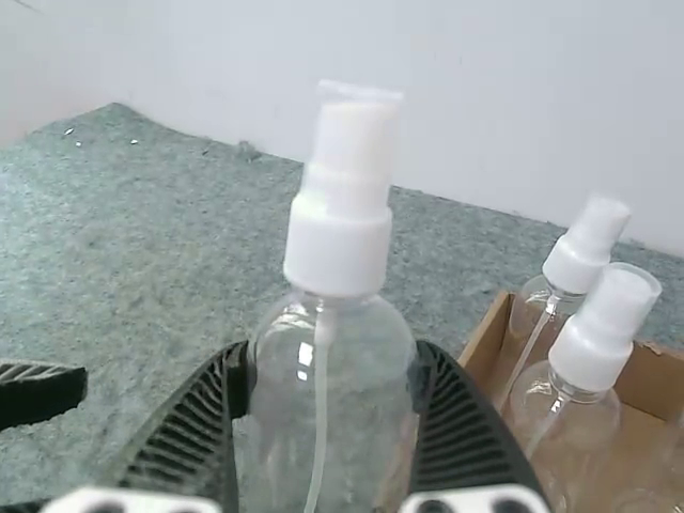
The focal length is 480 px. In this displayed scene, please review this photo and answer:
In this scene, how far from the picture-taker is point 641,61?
0.341 m

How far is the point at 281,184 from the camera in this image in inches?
18.64

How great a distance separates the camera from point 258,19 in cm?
45.4

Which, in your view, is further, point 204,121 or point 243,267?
point 204,121

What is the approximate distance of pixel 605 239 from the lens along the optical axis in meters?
0.200

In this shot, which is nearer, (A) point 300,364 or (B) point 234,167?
(A) point 300,364

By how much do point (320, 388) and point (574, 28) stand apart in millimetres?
349

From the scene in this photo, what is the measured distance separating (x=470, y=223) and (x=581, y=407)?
0.256 metres

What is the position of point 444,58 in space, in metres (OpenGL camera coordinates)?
(0.076, 0.163, -0.396)

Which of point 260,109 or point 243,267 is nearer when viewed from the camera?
point 243,267

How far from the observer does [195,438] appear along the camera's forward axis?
9.2 centimetres

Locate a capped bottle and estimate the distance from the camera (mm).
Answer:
[337, 353], 111 mm

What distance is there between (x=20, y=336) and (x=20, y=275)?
2.70 inches

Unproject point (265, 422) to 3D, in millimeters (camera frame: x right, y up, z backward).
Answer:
(-21, -41, -119)

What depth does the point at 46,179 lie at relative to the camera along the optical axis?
1.604ft

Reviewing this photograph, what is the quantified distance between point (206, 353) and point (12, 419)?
0.558ft

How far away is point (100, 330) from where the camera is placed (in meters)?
0.332

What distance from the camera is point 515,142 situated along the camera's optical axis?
40.4 cm
